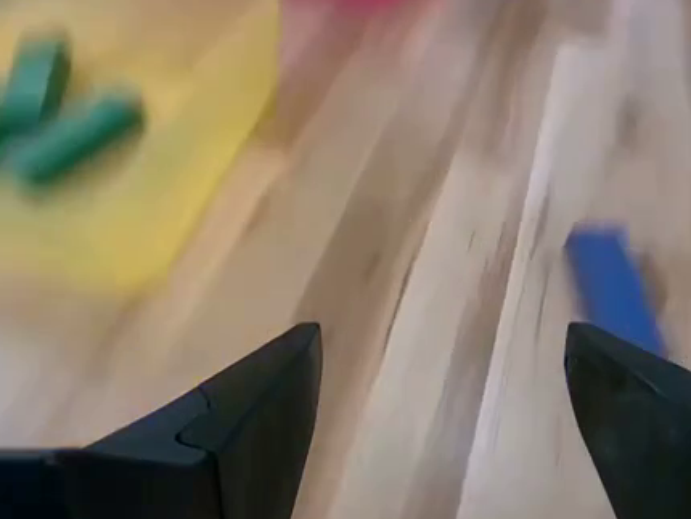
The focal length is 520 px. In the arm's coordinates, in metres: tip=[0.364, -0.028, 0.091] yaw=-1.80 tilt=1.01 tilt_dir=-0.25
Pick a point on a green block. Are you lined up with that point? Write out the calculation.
Green block: at (106, 116)
Where the gripper would land if lowered straight down: (419, 485)
Offset right in the image ≈ -0.167 m
Offset up in the image ≈ 0.181 m
Image right, in the arm's axes = (cos(yaw), sin(yaw)) = (cos(-1.80), sin(-1.80)) = (-0.227, -0.974)
Image up, in the arm's axes = (-sin(yaw), cos(yaw)) = (0.974, -0.227)
Move = offset right * image right + offset up * image up = -0.167 * (-0.227, -0.974) + 0.181 * (0.974, -0.227) = (0.214, 0.122) m
Target = tip + move = (0.364, -0.028) + (0.214, 0.122) = (0.578, 0.094) m
Distance to move = sqrt(0.214^2 + 0.122^2) = 0.246 m
Lined up (within 0.02 m)? 0.246 >= 0.02, so no
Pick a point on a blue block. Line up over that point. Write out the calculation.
Blue block: at (608, 275)
Where the gripper would land if lowered straight down: (419, 485)
Offset right in the image ≈ 0.086 m
Offset up in the image ≈ 0.085 m
Image right, in the arm's axes = (cos(yaw), sin(yaw)) = (cos(-1.80), sin(-1.80)) = (-0.227, -0.974)
Image up, in the arm's axes = (-sin(yaw), cos(yaw)) = (0.974, -0.227)
Move = offset right * image right + offset up * image up = 0.086 * (-0.227, -0.974) + 0.085 * (0.974, -0.227) = (0.063, -0.103) m
Target = tip + move = (0.364, -0.028) + (0.063, -0.103) = (0.427, -0.131) m
Distance to move = sqrt(0.063^2 + (-0.103)^2) = 0.121 m
Lined up to begin with (within 0.02 m)? 0.121 >= 0.02, so no
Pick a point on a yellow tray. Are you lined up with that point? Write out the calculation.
Yellow tray: at (171, 26)
Where the gripper would land if lowered straight down: (419, 485)
Offset right in the image ≈ -0.154 m
Offset up in the image ≈ 0.266 m
Image right, in the arm's axes = (cos(yaw), sin(yaw)) = (cos(-1.80), sin(-1.80)) = (-0.227, -0.974)
Image up, in the arm's axes = (-sin(yaw), cos(yaw)) = (0.974, -0.227)
Move = offset right * image right + offset up * image up = -0.154 * (-0.227, -0.974) + 0.266 * (0.974, -0.227) = (0.294, 0.090) m
Target = tip + move = (0.364, -0.028) + (0.294, 0.090) = (0.658, 0.062) m
Distance to move = sqrt(0.294^2 + 0.090^2) = 0.307 m
Lined up (within 0.02 m)? 0.307 >= 0.02, so no
